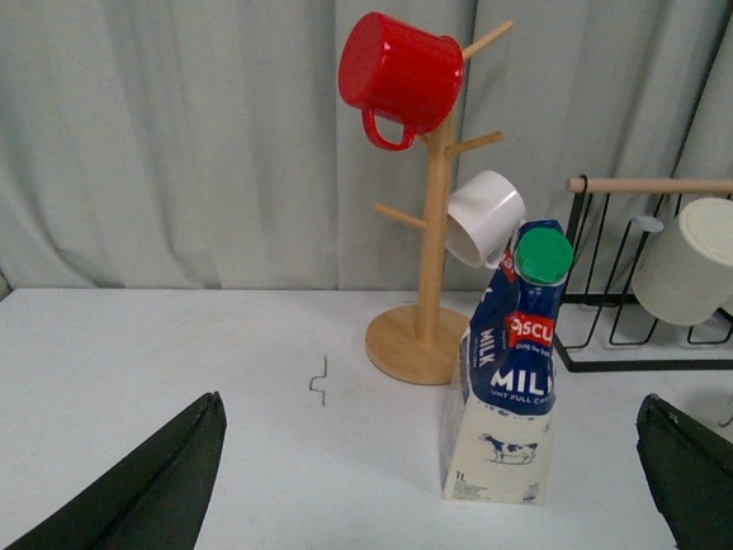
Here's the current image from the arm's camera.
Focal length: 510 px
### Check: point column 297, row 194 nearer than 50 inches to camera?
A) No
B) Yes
B) Yes

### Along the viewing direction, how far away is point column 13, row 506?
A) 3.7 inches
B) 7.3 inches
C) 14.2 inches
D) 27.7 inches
C) 14.2 inches

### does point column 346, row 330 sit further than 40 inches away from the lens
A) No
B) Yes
A) No

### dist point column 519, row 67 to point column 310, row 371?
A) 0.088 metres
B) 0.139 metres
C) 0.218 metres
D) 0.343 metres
D) 0.343 metres

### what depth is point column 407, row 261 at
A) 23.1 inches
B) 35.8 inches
A) 23.1 inches

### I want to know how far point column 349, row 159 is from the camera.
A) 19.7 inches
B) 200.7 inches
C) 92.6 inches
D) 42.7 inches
A) 19.7 inches

